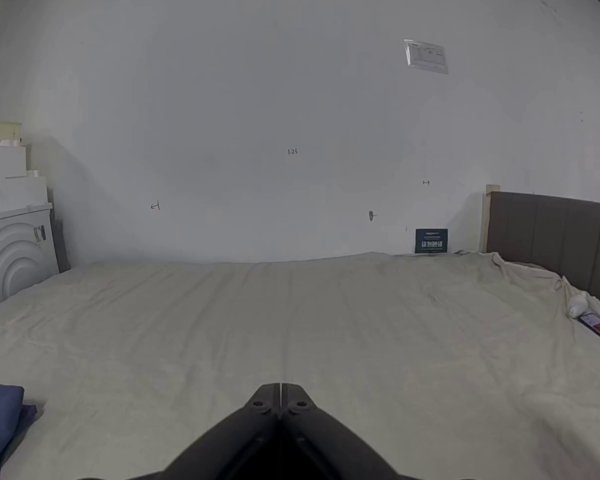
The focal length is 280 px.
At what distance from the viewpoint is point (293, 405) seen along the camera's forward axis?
0.085 meters

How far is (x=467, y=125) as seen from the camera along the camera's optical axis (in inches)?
45.36

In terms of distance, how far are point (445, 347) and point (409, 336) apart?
0.077 meters

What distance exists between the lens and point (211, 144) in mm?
1143

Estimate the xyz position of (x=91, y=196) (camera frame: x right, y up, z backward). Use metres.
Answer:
(-1.051, 0.246, -1.151)

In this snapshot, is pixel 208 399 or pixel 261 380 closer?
pixel 208 399

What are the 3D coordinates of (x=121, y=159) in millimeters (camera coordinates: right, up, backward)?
(-845, 407, -1131)

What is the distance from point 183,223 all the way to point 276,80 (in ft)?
2.490

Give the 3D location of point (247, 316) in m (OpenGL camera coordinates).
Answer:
(-0.118, -0.174, -0.609)

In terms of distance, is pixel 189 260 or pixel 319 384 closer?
pixel 319 384

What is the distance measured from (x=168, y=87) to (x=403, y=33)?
114.0 cm

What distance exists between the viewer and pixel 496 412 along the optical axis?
28.4 centimetres

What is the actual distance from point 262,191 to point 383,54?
0.863m

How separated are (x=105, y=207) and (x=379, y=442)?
1.452 meters

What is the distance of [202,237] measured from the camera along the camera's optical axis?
3.957 feet

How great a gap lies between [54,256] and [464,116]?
214.7cm

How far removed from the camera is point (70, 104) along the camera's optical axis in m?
1.055

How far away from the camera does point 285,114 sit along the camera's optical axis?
3.718ft

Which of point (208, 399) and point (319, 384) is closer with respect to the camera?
point (208, 399)

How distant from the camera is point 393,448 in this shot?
10.18 inches

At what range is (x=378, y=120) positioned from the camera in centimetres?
114.7

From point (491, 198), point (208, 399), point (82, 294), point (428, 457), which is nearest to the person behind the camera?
point (428, 457)

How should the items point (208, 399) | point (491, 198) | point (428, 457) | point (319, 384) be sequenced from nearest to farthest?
point (428, 457)
point (208, 399)
point (319, 384)
point (491, 198)
